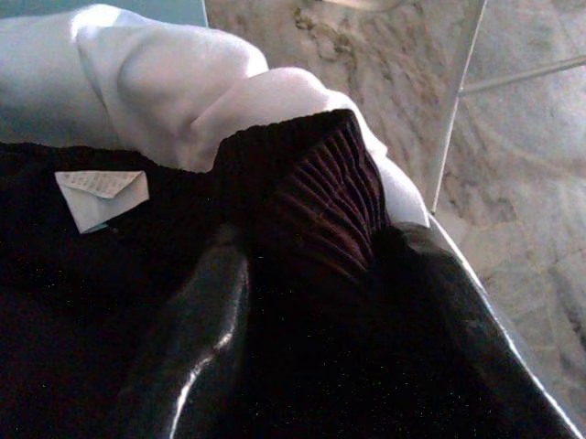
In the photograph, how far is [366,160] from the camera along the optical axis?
94 millimetres

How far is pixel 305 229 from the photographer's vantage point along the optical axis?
7.6 cm

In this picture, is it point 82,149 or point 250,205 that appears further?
point 82,149

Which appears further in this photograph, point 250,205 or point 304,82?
point 304,82

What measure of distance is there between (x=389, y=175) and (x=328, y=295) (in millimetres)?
49

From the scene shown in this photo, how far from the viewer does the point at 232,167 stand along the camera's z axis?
0.10 m

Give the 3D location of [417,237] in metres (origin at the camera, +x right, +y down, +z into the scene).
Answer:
(0.025, 0.004, 0.077)

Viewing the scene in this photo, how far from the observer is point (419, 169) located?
0.79m

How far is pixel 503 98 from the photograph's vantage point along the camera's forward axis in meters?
0.84

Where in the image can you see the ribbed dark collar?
(320,192)

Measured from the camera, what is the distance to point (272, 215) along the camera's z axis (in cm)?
7.9

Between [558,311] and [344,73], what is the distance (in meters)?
0.66

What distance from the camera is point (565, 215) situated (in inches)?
30.59

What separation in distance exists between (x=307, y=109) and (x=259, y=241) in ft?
0.17

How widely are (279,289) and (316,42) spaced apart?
34.94 inches

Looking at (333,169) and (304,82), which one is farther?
(304,82)

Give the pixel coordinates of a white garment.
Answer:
[165, 81]

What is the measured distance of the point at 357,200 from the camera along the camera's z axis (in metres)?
0.09

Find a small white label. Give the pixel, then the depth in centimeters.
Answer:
(101,194), 13.2 centimeters

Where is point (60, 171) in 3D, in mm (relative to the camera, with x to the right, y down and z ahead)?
(-87, -17, 137)
